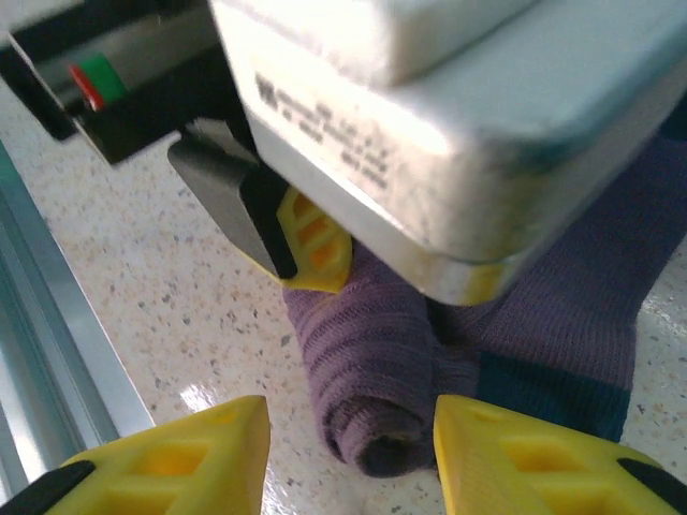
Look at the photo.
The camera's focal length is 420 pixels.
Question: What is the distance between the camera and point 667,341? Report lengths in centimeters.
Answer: It's about 14.3cm away.

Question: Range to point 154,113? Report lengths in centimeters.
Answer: Its depth is about 7.1cm.

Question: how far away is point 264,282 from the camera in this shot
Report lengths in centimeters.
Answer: The depth is 18.6cm.

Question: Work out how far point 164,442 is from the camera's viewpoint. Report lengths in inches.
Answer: Looks like 2.8in.

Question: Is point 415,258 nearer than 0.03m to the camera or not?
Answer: nope

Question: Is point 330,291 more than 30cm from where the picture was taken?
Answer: nope

